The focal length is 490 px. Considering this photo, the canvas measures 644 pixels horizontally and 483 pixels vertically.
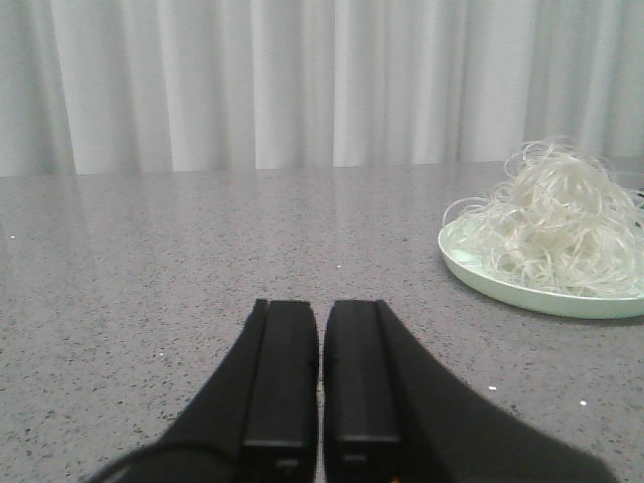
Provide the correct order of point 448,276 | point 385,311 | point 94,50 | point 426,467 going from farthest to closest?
point 94,50 > point 448,276 > point 385,311 > point 426,467

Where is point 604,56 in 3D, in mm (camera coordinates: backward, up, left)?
(-762, 249, -431)

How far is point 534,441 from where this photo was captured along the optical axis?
6.5 cm

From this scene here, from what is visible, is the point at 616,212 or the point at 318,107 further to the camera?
the point at 318,107

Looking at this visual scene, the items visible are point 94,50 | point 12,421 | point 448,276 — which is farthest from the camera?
point 94,50

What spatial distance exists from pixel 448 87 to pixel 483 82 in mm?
55

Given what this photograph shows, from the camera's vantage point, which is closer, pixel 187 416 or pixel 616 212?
pixel 187 416

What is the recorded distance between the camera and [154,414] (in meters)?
0.25

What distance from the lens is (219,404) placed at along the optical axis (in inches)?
2.98

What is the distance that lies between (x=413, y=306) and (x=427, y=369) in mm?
274

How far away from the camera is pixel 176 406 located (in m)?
0.26

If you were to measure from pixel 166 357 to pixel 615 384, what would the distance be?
0.25m

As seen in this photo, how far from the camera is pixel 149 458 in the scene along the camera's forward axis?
0.06 meters

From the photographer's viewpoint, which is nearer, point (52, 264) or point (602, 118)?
point (52, 264)

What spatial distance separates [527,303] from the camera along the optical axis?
332 millimetres

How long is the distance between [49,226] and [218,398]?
55.7 cm

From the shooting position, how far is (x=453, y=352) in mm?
296

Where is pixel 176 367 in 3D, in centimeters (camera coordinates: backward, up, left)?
(-29.1, -8.7, 8.6)

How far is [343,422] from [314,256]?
368mm

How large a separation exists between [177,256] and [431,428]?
417mm

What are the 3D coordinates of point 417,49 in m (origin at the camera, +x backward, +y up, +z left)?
(-0.767, 0.262, -0.146)

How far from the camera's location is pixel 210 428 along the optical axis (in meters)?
0.07

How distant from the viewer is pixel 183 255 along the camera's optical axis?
45.9 centimetres
